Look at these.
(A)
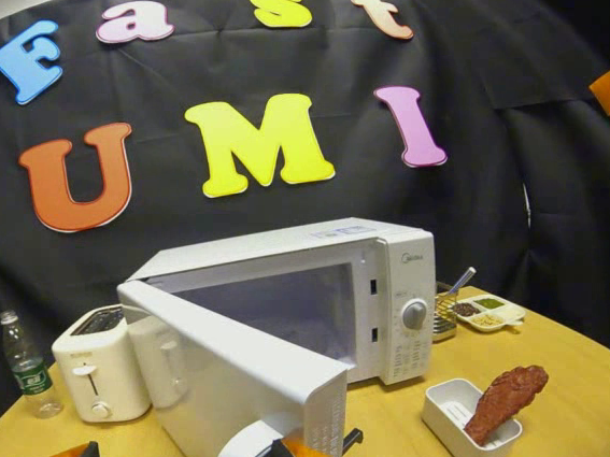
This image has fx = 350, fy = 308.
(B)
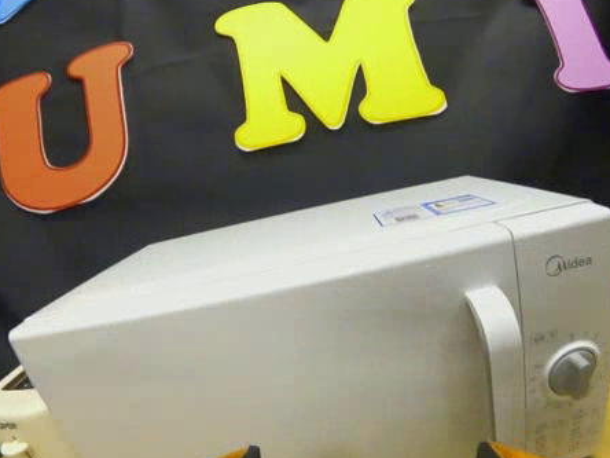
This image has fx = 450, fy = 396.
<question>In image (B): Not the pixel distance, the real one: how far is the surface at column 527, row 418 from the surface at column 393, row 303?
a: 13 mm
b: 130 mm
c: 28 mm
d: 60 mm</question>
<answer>b</answer>
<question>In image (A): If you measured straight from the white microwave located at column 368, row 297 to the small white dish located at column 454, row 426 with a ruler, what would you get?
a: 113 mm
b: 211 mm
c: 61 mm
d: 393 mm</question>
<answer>b</answer>
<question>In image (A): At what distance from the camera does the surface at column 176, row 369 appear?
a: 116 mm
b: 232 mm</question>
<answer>b</answer>
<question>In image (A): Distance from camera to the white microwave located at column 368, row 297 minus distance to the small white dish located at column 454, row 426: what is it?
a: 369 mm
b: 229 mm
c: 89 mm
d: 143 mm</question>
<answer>d</answer>
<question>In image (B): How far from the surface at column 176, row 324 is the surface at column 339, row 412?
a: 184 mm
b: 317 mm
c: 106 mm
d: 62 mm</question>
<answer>c</answer>
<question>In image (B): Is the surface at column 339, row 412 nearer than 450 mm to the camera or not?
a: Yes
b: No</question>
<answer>a</answer>
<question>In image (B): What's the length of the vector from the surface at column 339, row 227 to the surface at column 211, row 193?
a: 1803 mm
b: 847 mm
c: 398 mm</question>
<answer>c</answer>
